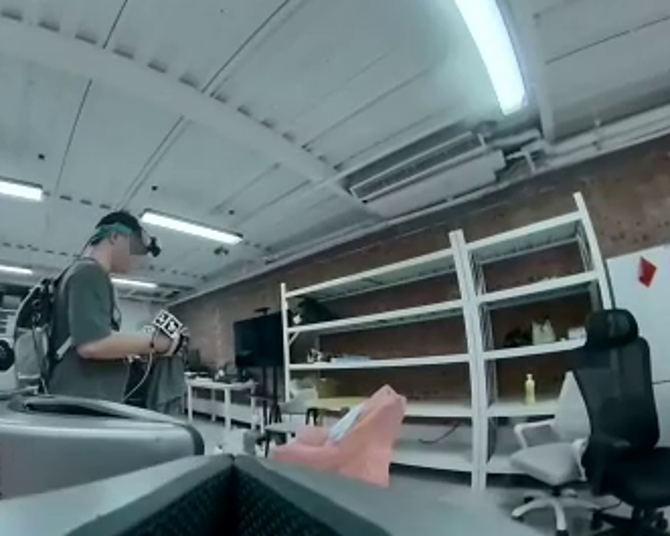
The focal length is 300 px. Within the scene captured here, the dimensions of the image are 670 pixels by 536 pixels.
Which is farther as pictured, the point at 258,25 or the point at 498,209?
the point at 498,209

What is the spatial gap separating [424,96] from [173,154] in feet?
6.170

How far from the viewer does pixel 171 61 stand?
1415mm

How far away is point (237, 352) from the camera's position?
3888mm

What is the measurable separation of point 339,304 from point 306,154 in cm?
164.6

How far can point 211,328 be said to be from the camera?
15.544 feet

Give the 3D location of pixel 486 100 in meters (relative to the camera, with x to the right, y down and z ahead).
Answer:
(1.131, -1.182, 2.122)

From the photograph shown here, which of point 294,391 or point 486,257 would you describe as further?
point 294,391

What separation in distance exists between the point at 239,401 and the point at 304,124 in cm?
375.3

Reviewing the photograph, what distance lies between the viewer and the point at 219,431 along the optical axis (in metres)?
3.508

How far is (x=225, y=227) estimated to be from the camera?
3.476 meters

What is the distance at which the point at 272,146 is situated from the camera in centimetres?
211.0

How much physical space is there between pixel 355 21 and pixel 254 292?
140.34 inches

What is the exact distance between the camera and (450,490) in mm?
1819

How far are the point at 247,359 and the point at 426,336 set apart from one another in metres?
2.227

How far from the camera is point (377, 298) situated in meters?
3.194

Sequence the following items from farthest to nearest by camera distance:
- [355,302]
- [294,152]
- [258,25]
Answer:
1. [355,302]
2. [294,152]
3. [258,25]

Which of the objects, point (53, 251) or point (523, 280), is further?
point (53, 251)

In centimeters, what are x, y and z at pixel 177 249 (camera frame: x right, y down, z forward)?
(-215.2, -28.9, 387.7)

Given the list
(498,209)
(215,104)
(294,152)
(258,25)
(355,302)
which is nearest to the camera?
(258,25)

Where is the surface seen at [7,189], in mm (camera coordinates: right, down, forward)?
(-2283, -670, 1390)

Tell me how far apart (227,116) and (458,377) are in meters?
2.676

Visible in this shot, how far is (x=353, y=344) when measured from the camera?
3.196m
